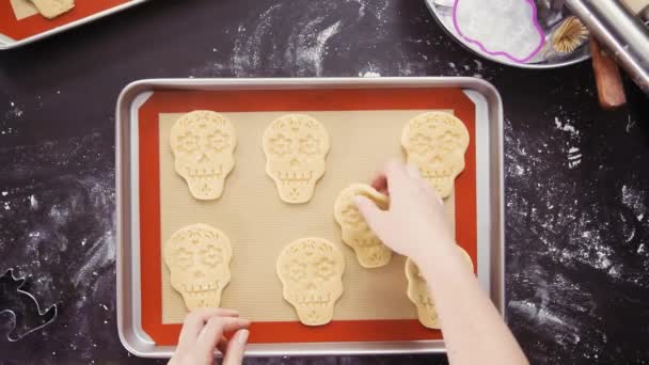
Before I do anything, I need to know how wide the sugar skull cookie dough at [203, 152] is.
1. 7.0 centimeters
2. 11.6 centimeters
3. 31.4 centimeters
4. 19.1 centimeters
1. 7.0 centimeters
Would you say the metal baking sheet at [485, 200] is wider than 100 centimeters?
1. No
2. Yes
1. No
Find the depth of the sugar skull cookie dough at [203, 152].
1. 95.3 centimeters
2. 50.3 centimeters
1. 95.3 centimeters
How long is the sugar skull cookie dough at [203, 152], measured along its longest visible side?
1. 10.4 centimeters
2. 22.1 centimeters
1. 10.4 centimeters
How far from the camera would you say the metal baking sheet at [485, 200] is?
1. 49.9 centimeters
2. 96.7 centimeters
2. 96.7 centimeters
